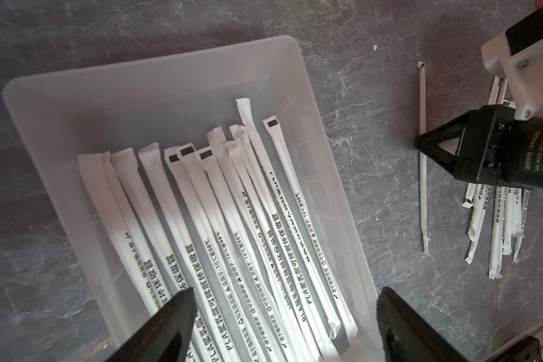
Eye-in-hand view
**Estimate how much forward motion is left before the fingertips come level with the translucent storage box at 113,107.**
The translucent storage box at 113,107 is 11.2 centimeters ahead.

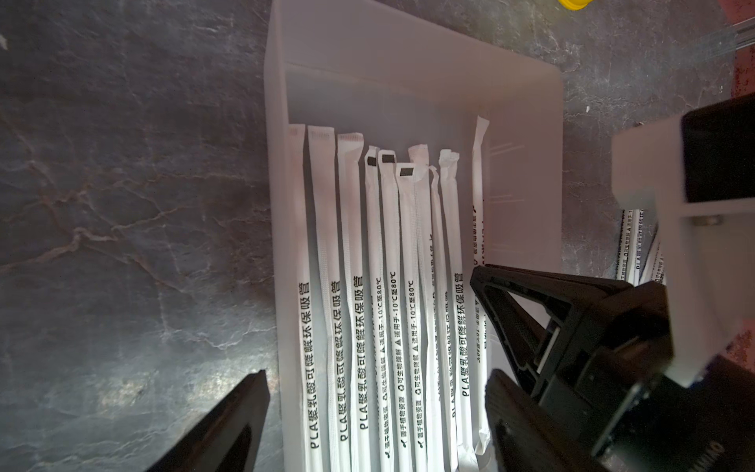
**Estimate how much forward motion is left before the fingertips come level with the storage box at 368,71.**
The storage box at 368,71 is 12.4 centimeters ahead.

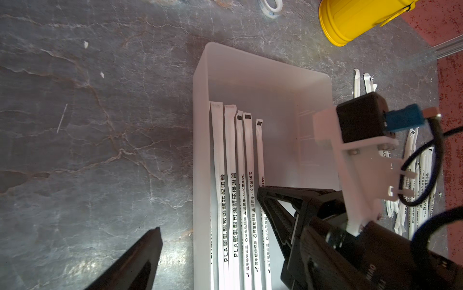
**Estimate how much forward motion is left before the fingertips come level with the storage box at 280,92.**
The storage box at 280,92 is 19.5 centimeters ahead.

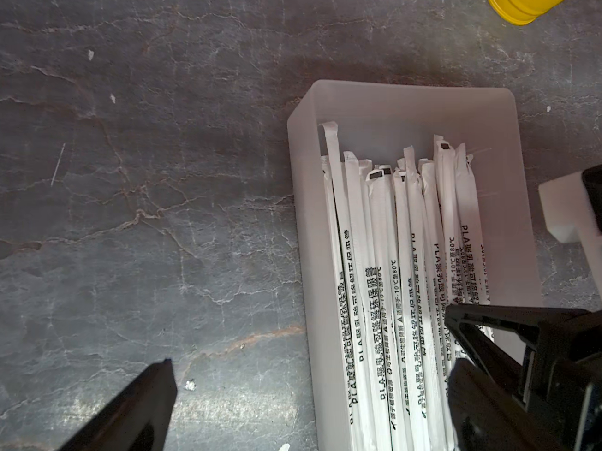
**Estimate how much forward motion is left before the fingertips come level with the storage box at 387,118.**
The storage box at 387,118 is 18.5 centimeters ahead.

